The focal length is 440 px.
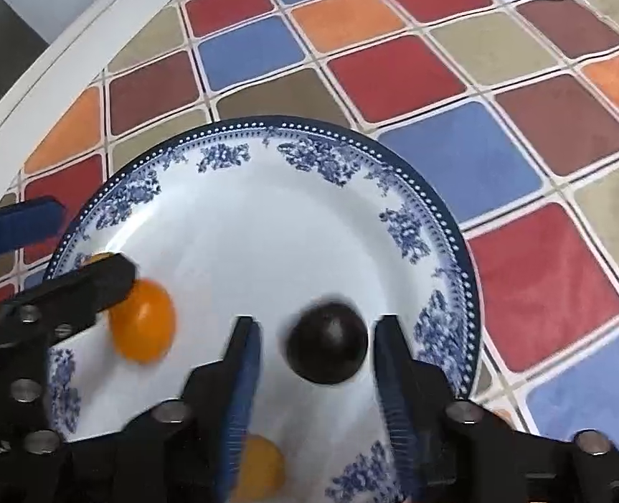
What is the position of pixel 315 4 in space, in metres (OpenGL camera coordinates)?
(0.004, 0.189, -0.304)

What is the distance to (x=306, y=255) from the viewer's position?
0.20 m

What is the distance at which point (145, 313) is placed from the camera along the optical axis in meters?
0.19

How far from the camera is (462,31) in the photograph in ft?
0.87

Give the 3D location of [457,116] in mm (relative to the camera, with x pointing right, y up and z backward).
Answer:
(84, 75, -231)

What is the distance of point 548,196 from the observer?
0.656ft

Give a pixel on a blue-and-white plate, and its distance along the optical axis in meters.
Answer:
[293, 137], 0.227 meters

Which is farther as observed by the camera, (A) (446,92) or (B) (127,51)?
(B) (127,51)

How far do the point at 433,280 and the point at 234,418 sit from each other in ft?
0.40

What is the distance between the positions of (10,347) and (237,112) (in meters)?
0.20

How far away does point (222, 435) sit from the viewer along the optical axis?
74 millimetres

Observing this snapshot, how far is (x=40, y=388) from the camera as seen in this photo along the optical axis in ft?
0.29

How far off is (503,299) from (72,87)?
35.0 centimetres

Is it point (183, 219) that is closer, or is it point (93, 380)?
point (93, 380)

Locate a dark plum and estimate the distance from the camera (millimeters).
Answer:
[328,343], 111 millimeters

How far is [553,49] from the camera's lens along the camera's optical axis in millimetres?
245

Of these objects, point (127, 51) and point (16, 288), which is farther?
point (127, 51)

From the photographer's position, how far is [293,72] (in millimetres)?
269

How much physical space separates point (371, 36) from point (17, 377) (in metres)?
0.28

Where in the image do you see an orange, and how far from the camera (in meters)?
(143, 320), 0.187 meters
